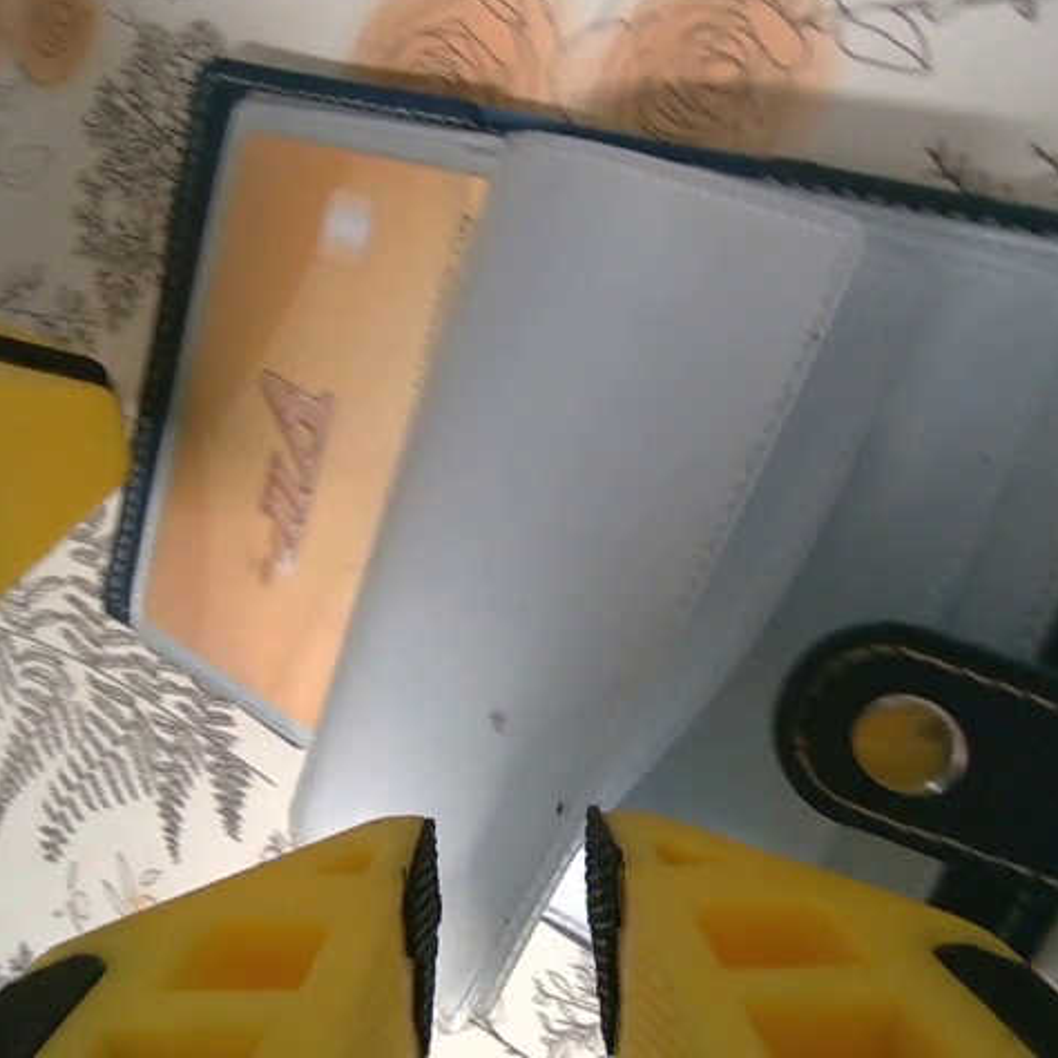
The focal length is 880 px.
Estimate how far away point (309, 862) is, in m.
0.08
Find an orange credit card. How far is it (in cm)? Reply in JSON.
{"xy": [340, 244], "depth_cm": 13.0}
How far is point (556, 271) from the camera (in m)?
0.10
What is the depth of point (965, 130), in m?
0.10
